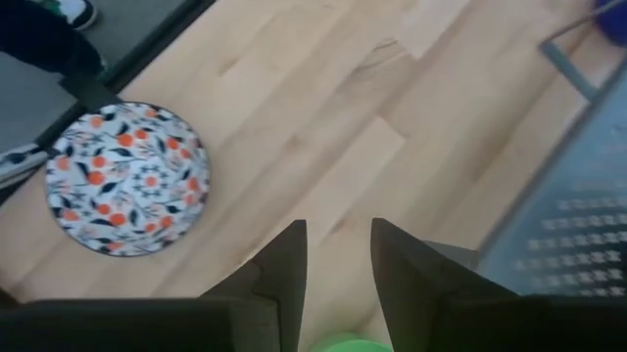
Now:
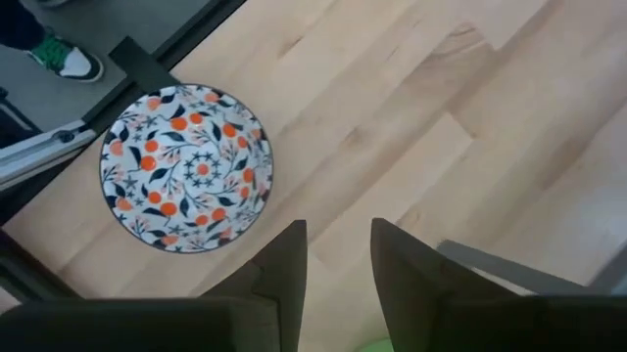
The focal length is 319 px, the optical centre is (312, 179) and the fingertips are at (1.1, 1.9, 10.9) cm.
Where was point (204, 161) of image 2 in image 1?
[151, 174]
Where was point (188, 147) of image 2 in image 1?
[136, 161]
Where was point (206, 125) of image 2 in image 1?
[151, 140]
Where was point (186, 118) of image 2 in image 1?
[131, 135]
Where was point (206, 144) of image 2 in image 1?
[152, 157]
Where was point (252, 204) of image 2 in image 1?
[195, 208]
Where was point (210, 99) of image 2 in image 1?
[149, 114]
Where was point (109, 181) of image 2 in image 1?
[54, 194]
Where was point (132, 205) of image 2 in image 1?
[79, 216]
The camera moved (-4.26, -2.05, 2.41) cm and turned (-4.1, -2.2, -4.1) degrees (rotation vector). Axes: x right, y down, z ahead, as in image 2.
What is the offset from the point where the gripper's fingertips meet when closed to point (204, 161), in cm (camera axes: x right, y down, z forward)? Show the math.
Match in image 1: (151, 174)
Lens distortion: small
With the camera's turn undone = (151, 174) rotated by (4.1, 2.2, 4.1) degrees = (167, 140)
Shift in x = 167 − 204 = -37 px
Pixels from centre = 167 − 312 = -145 px
Depth = (focal length × move right − pixels from centre × move ahead) ÷ shift = (319 × (-4.26) − (-145) × 2.41) ÷ (-37) = (-1358.94 − (-349.45)) ÷ (-37) = -1009.49 ÷ (-37) = 27.3 cm
Right of the camera = (x − centre x) × depth ÷ focal length = (204 − 312) × 27.3 ÷ 319 = -9.2 cm
Down from the camera = (y − centre y) × depth ÷ focal length = (161 − 179) × 27.3 ÷ 319 = -1.5 cm
Offset = (right, down, depth) − fingertips = (-9.2, -1.5, 27.3) − (1.1, 1.9, 10.9) = (-10.3, -3.4, 16.4) cm
Between the fingers? no
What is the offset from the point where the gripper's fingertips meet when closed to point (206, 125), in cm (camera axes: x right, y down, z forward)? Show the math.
Match in image 1: (151, 140)
Lens distortion: small
With the camera's turn undone = (151, 140) rotated by (4.1, 2.2, 4.1) degrees = (168, 107)
Shift in x = 168 − 206 = -38 px
Pixels from centre = 168 − 312 = -144 px
Depth = (focal length × move right − pixels from centre × move ahead) ÷ shift = (319 × (-4.26) − (-144) × 2.41) ÷ (-38) = (-1358.94 − (-347.04)) ÷ (-38) = -1011.9 ÷ (-38) = 26.6 cm
Right of the camera = (x − centre x) × depth ÷ focal length = (206 − 312) × 26.6 ÷ 319 = -8.8 cm
Down from the camera = (y − centre y) × depth ÷ focal length = (125 − 179) × 26.6 ÷ 319 = -4.5 cm
Offset = (right, down, depth) − fingertips = (-8.8, -4.5, 26.6) − (1.1, 1.9, 10.9) = (-9.9, -6.4, 15.7) cm
Between the fingers? no
